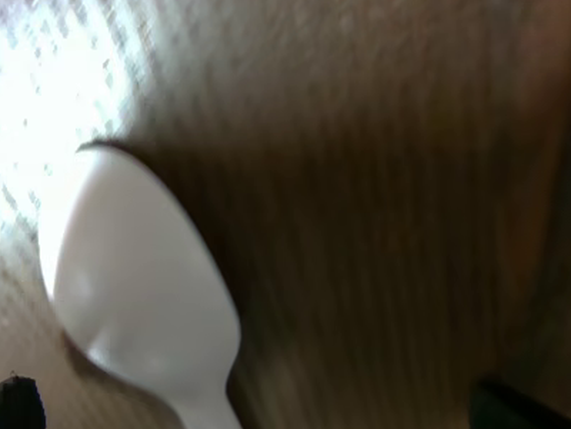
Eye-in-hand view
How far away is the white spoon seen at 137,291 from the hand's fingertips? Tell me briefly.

Estimated at 3.3 centimeters.

